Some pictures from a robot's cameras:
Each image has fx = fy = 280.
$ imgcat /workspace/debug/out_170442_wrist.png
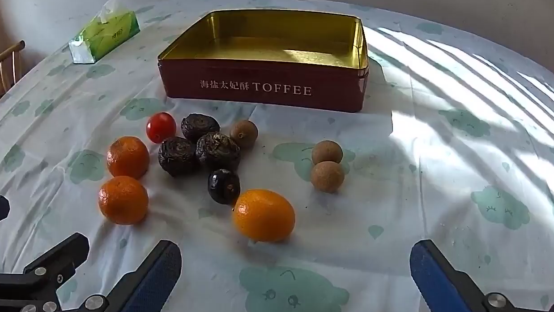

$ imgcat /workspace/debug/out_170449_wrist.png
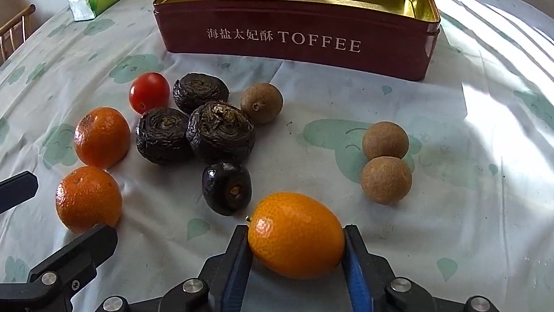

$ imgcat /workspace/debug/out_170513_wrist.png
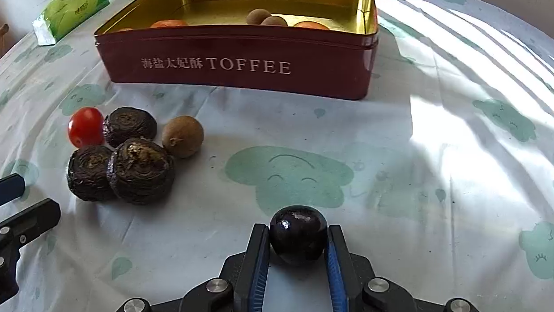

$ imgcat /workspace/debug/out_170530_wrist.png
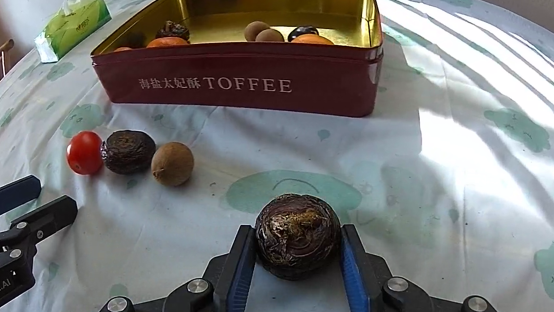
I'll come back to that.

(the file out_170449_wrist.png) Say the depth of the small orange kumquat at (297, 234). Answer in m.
0.098 meters.

